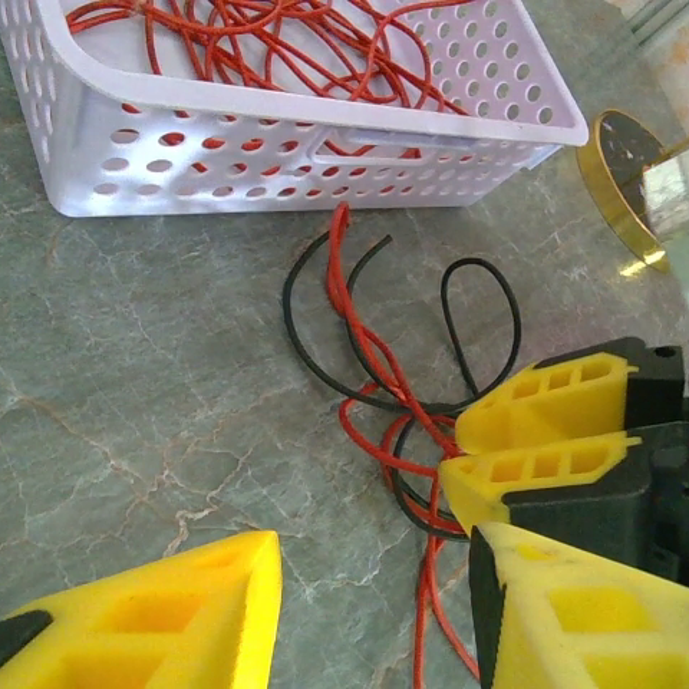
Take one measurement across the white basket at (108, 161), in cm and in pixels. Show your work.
Physical span ≈ 25.4 cm
Opposite edges: (23, 108), (577, 108)
Span in pixels = 577 - 23 = 554 px
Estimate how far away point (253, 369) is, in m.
0.227
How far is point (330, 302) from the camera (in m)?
0.263
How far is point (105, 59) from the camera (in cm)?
23.9
